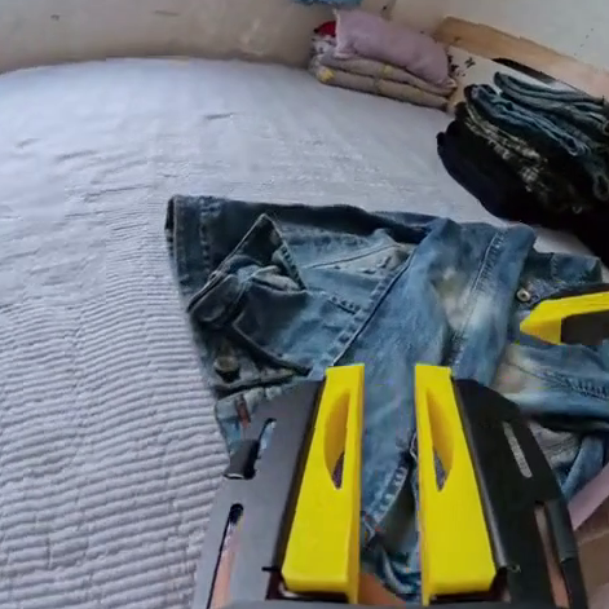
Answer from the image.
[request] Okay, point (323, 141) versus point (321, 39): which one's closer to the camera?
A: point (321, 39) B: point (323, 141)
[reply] B
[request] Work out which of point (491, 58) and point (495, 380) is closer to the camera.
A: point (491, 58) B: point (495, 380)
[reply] B
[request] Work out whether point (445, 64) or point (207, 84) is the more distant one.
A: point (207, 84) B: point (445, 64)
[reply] B
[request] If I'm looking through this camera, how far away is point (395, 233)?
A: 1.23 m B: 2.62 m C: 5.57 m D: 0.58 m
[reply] D
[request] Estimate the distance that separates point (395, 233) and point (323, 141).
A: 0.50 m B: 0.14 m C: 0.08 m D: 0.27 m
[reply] A
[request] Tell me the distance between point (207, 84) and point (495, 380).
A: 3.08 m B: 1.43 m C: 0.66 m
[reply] B
